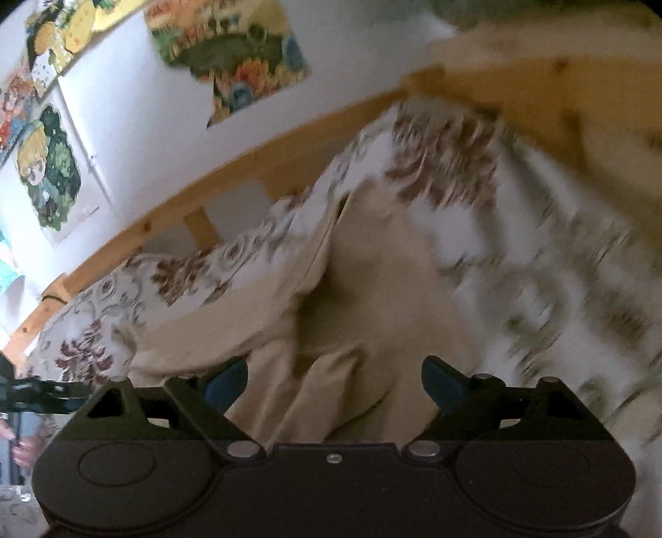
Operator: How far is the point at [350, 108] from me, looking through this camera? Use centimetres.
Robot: 51.2
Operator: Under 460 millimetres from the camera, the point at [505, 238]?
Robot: Yes.
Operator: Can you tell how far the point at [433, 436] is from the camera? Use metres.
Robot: 0.061
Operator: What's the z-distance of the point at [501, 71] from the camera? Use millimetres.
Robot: 277
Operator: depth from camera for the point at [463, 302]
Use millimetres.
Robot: 236
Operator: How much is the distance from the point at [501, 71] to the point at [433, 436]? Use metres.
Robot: 0.416
